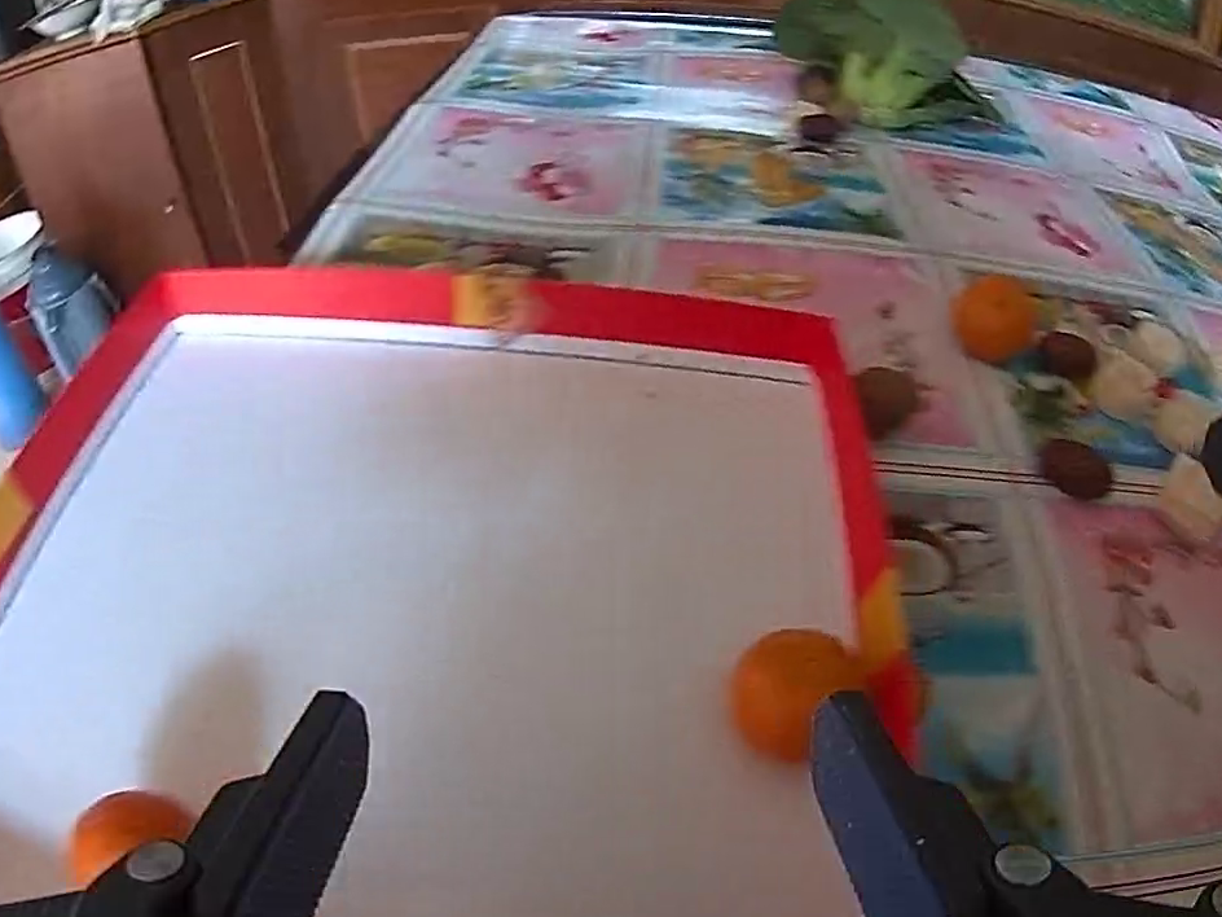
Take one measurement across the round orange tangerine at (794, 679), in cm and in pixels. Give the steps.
Physical size ≈ 3.1 cm
Edges: (747, 742), (829, 634)
Apparent size = √((829 − 747)² + (742 − 634)²) = 136 px
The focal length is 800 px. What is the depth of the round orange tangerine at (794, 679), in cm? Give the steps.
Distance from the camera = focal length × physical size ÷ apparent size = 800 × 3.1 ÷ 136 = 18.2 cm
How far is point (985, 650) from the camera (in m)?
0.20
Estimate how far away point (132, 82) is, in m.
1.05
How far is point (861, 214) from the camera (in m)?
0.36
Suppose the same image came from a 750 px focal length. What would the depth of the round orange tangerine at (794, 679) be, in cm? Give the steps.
Distance from the camera = focal length × physical size ÷ apparent size = 750 × 3.1 ÷ 136 = 17.1 cm
